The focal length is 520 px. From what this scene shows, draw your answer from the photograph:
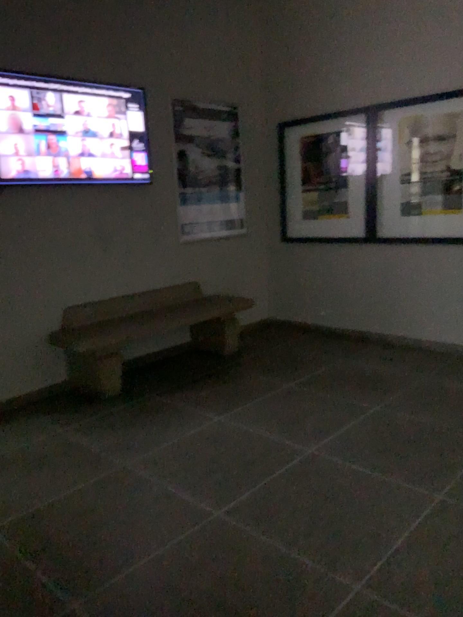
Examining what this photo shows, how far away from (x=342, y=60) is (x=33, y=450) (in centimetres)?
382

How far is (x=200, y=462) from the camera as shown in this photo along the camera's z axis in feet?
8.69

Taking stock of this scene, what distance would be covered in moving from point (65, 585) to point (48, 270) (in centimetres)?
233

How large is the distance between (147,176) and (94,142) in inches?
21.5

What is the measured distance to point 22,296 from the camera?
3553mm

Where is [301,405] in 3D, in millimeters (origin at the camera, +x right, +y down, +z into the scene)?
(452, 658, 3303)

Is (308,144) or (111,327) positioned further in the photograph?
(308,144)

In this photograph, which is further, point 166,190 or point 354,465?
point 166,190

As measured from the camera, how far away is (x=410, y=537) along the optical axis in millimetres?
1993

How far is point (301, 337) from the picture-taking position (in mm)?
4789

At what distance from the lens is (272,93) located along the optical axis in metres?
4.82

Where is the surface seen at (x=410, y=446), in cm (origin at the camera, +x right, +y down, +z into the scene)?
(93, 75, 268)

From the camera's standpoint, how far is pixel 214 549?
1.99m

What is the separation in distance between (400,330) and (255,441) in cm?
214

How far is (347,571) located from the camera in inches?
72.2

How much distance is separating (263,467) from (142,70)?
10.4 ft

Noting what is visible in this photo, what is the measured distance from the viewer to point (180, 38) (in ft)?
14.3

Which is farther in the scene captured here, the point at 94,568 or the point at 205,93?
the point at 205,93

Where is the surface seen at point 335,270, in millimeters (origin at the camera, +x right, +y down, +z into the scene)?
(972, -295, 4809)

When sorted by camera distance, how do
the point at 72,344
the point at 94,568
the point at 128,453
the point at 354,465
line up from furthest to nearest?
the point at 72,344
the point at 128,453
the point at 354,465
the point at 94,568

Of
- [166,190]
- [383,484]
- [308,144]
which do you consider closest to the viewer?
[383,484]

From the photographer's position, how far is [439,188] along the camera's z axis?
4016mm

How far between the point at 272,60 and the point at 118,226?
2169 millimetres
